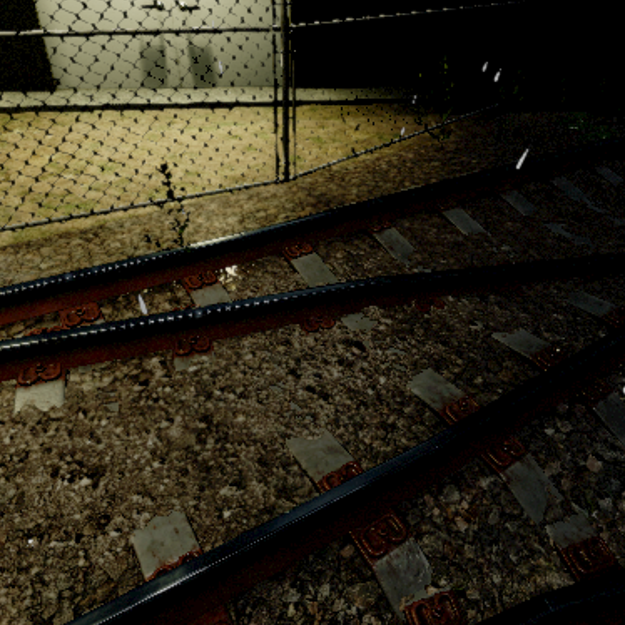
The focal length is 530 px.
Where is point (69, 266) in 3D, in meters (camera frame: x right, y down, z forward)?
(-1.66, -0.34, 4.00)

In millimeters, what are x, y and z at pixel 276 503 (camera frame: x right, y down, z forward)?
(-140, 847, 2542)

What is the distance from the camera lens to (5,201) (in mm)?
5064

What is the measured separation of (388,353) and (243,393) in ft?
2.87

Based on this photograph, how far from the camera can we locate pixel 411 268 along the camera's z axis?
3.95 meters

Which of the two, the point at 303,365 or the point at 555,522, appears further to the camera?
the point at 303,365

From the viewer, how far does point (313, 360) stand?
3.25 m

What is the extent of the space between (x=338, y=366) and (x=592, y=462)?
1451mm

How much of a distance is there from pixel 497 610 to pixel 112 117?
6601mm

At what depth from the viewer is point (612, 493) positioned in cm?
253

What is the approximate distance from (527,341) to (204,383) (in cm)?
195

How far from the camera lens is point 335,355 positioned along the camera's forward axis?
3.27 metres

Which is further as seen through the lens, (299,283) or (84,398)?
(299,283)

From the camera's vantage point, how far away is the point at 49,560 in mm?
2410

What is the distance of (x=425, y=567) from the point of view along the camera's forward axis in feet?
7.47

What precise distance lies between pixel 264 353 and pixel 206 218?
177 centimetres

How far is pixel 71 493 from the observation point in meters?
2.63

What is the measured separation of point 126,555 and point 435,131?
608 cm

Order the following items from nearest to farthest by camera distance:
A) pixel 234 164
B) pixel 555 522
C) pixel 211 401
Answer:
pixel 555 522
pixel 211 401
pixel 234 164

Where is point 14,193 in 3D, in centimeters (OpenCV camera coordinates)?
(-264, -111, 519)

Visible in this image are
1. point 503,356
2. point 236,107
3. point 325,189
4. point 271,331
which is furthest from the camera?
point 236,107

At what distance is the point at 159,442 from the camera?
9.26 feet

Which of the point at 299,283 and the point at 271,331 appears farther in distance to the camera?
the point at 299,283
